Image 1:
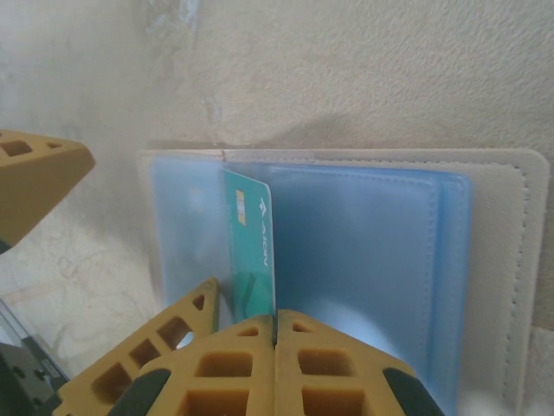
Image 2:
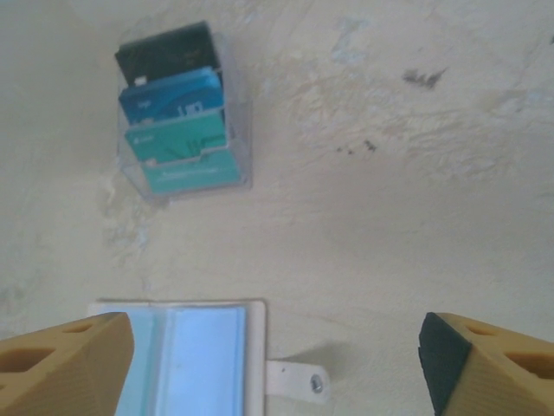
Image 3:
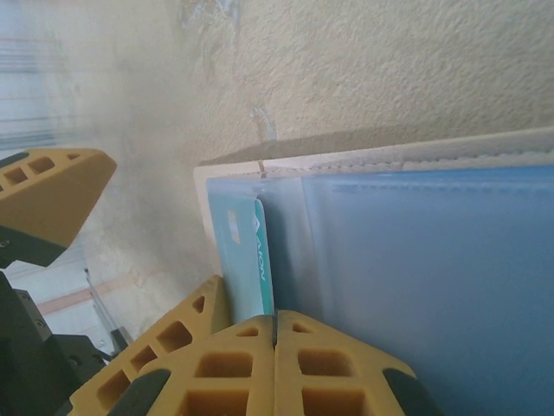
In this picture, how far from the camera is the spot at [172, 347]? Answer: 12.2 cm
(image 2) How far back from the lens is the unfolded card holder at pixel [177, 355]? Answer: 25.9 cm
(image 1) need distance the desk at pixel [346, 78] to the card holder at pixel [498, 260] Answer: 6.2 cm
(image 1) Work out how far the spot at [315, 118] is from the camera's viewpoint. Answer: 10.8 cm
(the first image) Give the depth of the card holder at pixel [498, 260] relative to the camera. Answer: 7.8 cm
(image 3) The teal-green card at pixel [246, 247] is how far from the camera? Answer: 11.9 cm
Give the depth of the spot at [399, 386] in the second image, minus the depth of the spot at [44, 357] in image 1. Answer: -19.1 cm
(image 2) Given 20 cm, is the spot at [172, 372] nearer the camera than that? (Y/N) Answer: N
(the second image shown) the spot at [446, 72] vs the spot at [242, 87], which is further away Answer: The spot at [242, 87]
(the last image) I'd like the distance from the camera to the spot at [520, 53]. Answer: 5.1 cm
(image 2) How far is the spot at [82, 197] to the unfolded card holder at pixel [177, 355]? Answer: 19.6 cm
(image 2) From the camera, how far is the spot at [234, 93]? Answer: 29.5 cm
